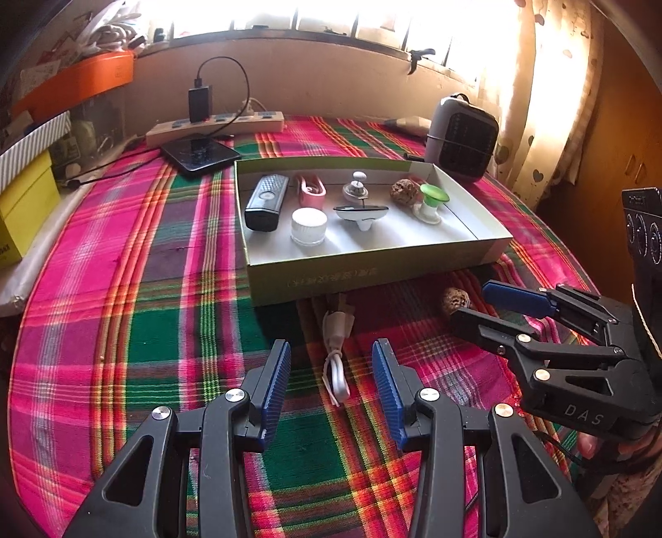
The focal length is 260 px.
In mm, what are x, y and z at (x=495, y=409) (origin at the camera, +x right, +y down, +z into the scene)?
(54, 42, 63)

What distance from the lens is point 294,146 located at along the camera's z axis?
336 millimetres

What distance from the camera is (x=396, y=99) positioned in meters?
0.53

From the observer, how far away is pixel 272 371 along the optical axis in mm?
91

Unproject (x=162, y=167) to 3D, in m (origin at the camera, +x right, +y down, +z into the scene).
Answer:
(-0.226, -0.153, 0.263)

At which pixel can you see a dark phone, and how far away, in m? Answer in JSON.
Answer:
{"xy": [201, 155], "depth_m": 0.272}

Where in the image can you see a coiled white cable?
(336, 356)

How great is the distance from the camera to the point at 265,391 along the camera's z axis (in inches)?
3.12

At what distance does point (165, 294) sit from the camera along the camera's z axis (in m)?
0.15

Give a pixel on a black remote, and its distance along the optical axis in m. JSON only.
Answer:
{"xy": [267, 201], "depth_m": 0.189}

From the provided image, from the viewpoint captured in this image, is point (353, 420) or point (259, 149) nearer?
point (353, 420)

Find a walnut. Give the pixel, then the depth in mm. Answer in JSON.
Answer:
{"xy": [455, 299], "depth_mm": 155}

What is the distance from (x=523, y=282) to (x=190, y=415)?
301 millimetres

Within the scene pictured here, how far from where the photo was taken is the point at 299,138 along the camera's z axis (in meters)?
0.37

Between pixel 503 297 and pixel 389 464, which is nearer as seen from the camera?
pixel 389 464

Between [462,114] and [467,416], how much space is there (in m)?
0.39

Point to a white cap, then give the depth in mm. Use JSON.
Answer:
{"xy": [308, 226], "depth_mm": 181}

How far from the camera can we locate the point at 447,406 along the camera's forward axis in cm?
6.9

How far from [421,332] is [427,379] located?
0.111 feet

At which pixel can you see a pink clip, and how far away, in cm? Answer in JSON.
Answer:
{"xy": [310, 190], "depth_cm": 22.3}

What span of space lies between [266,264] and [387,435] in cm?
10.9

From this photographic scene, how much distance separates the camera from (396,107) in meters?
0.55

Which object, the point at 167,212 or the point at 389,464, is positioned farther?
the point at 167,212
